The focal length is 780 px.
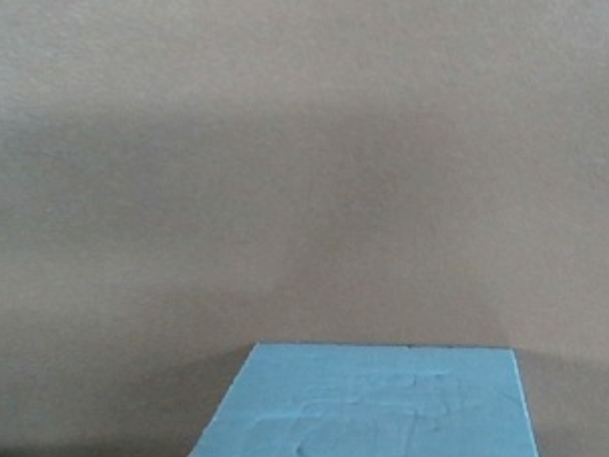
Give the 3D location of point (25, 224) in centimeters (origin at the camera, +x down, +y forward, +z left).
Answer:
(-0.1, 19.3, 6.4)

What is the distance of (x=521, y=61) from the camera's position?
0.166 metres

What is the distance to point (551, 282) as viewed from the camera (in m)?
0.175

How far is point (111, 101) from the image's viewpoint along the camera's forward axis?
18.3cm

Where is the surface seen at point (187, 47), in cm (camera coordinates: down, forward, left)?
(-4.0, 17.8, 2.5)

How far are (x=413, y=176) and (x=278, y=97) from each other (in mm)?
35

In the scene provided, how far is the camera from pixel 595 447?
18.2cm

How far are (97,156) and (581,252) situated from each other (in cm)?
11.3

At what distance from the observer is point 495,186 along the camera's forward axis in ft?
0.565

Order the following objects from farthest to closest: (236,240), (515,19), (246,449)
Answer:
(236,240) → (515,19) → (246,449)

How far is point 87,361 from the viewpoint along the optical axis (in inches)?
7.80

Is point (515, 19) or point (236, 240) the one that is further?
point (236, 240)

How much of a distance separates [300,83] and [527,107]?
5.1 centimetres

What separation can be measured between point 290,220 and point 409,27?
5.1 cm

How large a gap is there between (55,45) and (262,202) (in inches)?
2.23

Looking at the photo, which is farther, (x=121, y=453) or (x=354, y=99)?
(x=121, y=453)

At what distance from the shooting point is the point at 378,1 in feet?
0.553

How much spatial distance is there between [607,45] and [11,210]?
5.55 inches

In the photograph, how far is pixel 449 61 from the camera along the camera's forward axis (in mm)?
169

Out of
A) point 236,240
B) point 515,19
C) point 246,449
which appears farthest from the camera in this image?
point 236,240

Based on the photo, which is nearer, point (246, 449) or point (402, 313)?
point (246, 449)

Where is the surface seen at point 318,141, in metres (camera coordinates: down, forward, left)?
(-0.019, 0.177, -0.004)

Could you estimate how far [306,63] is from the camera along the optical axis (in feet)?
0.571
